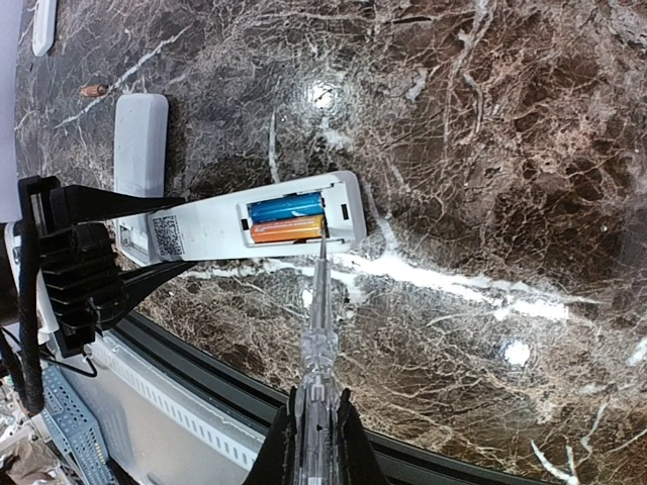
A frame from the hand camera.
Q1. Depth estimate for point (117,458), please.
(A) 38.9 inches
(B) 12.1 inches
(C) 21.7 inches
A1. C

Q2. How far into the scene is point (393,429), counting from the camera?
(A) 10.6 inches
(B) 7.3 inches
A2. B

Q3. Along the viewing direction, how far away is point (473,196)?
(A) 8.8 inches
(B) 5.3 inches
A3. B

